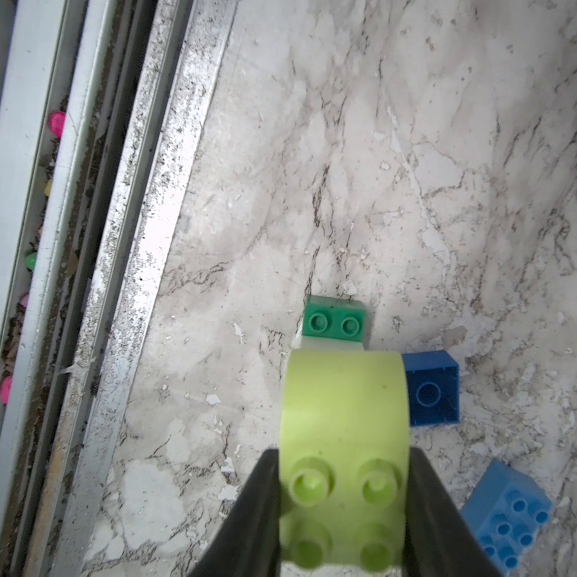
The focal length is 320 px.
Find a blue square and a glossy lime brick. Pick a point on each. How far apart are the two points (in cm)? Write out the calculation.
Blue square: at (432, 369), depth ≈ 17.2 cm
Glossy lime brick: at (345, 393), depth ≈ 8.1 cm
Offset across the image ≈ 5.2 cm
Depth offset = 17.2 − 8.1 = 9.1 cm
Straight-line distance = √(offset across the image² + depth offset²) = √(5.2² + 9.1²) = 10.5 cm
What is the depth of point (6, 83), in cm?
15.7
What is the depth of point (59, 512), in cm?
22.0
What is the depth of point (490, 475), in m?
0.201
